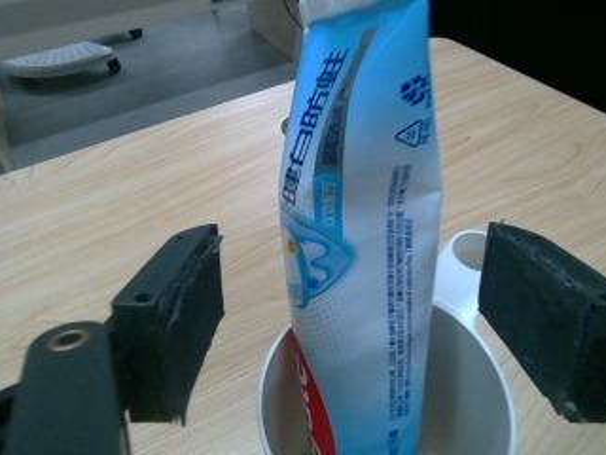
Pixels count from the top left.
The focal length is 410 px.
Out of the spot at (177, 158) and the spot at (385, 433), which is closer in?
spot at (385, 433)
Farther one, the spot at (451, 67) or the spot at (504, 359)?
spot at (451, 67)
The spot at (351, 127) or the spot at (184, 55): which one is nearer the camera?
spot at (351, 127)
